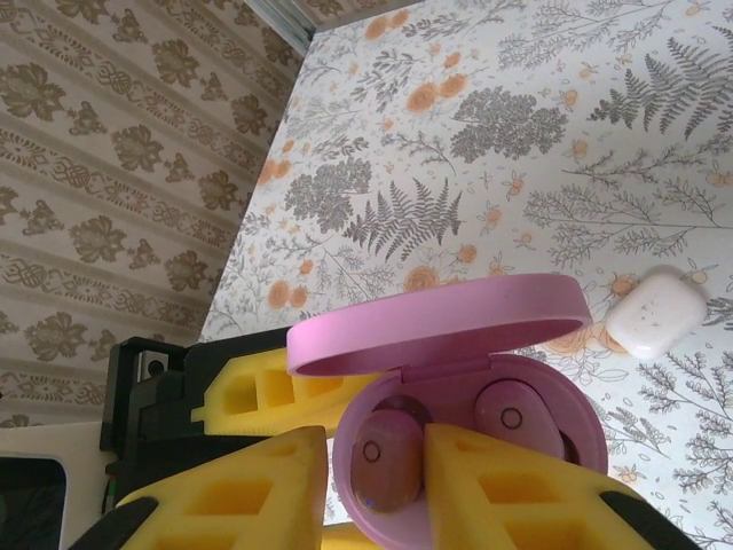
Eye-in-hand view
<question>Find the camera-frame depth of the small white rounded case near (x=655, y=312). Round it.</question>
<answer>0.31 meters</answer>
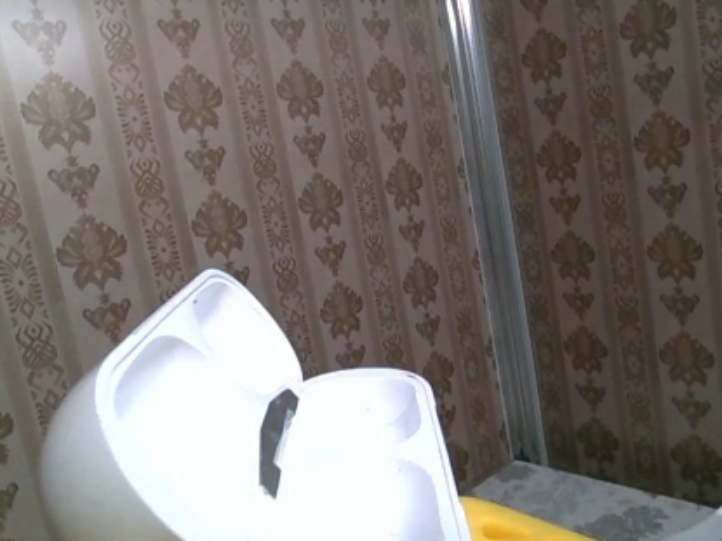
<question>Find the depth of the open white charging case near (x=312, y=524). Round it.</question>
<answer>0.07 meters</answer>
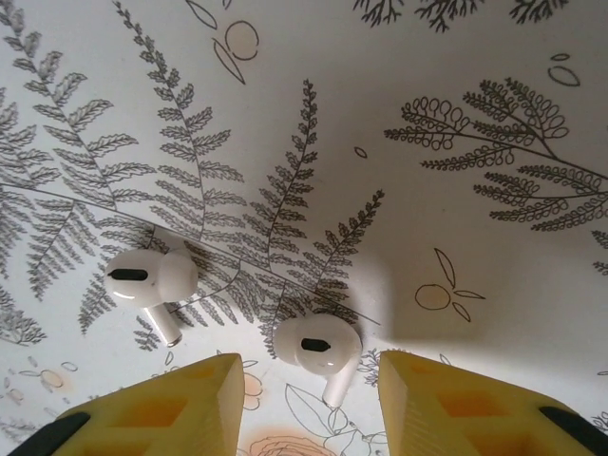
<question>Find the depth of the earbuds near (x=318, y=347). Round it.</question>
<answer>0.09 meters</answer>
